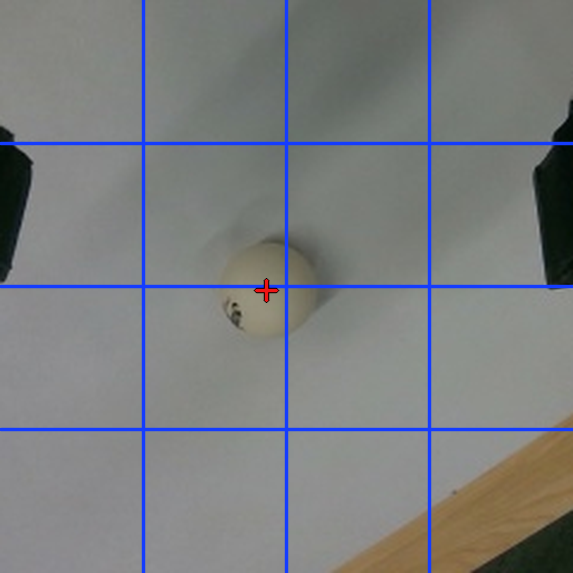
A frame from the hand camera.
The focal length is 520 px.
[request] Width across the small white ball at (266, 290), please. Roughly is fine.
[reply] 0.04 meters
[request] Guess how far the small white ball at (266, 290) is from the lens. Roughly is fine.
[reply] 0.20 meters
